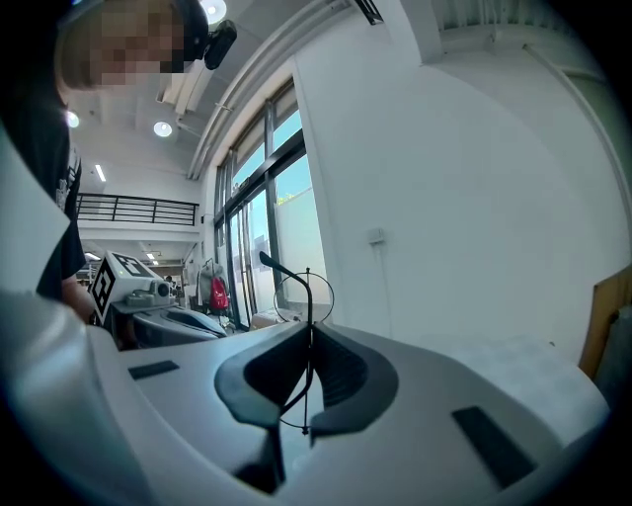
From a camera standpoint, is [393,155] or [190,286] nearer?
[393,155]

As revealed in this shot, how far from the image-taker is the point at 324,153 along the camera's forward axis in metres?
0.99

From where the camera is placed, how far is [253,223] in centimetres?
217.0

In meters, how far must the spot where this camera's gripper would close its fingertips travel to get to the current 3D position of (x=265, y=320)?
1.36

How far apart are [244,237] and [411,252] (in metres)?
2.31

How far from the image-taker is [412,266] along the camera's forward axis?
2.186 ft

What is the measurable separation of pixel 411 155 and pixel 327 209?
59.3cm

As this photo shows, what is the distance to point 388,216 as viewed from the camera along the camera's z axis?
2.429ft

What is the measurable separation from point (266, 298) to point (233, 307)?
43.67 inches

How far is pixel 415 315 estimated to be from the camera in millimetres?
643

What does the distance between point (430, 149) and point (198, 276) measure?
3448 millimetres

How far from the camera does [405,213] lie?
26.98 inches

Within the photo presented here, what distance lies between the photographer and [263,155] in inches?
83.21

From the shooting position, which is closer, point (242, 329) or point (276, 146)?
point (276, 146)

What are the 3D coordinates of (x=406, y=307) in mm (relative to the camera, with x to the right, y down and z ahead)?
(474, 302, 674)

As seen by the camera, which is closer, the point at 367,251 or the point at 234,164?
the point at 367,251

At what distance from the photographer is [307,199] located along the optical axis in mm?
1514

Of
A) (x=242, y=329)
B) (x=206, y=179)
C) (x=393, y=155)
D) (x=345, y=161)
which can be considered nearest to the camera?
(x=393, y=155)

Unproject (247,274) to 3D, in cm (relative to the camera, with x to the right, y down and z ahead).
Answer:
(-107.7, 39.1, 223.4)

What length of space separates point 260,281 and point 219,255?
68.51 inches

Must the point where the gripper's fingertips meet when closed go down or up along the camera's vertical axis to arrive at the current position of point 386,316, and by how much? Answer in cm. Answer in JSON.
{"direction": "down", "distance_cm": 31.7}

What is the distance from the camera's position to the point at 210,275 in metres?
2.39

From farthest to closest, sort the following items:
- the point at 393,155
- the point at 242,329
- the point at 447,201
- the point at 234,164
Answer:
the point at 234,164, the point at 242,329, the point at 393,155, the point at 447,201

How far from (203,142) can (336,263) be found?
4284mm

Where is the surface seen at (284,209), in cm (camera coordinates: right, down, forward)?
(-36.4, -49.1, 174.2)

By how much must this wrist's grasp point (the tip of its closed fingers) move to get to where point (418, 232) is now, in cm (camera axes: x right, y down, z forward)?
(51.6, -13.7, 54.2)

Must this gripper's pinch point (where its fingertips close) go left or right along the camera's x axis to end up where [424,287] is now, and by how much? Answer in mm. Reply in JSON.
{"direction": "right", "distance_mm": 543}
